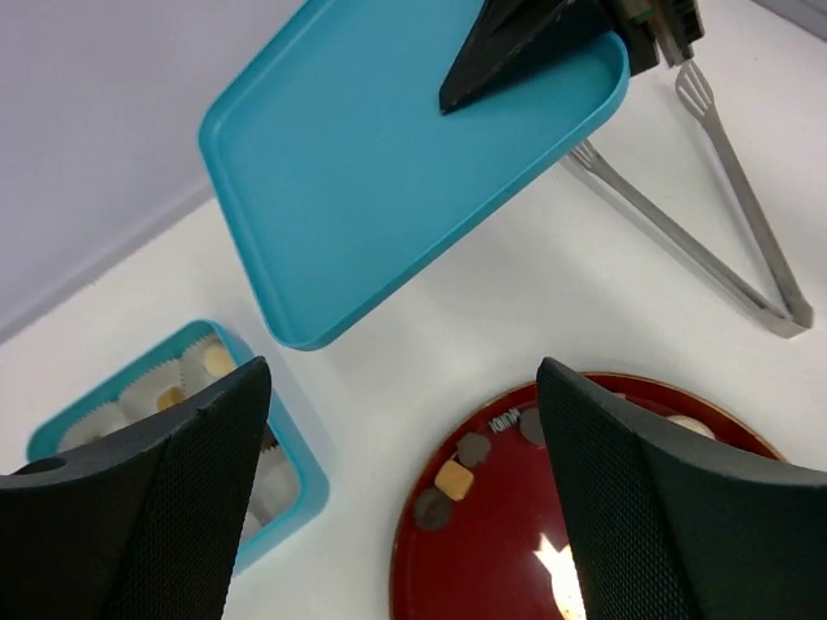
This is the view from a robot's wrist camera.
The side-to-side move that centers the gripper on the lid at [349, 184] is 3 cm to the left.
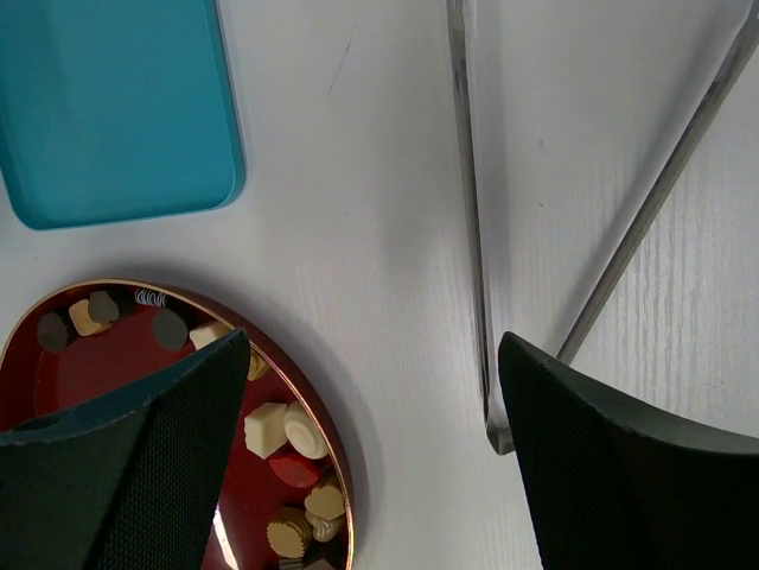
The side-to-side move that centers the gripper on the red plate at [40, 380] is 27 cm to the left.
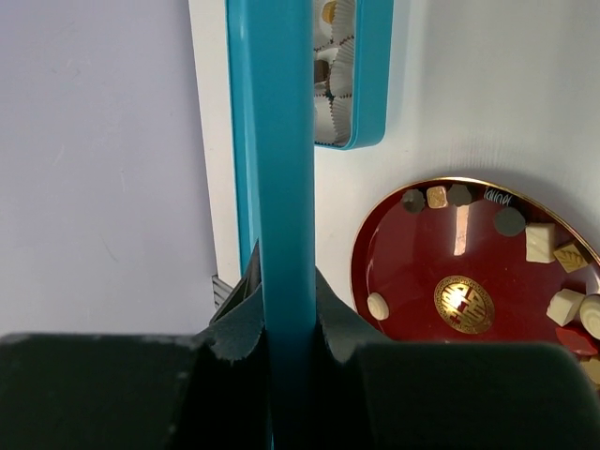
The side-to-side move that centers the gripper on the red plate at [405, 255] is 13 cm to the right.
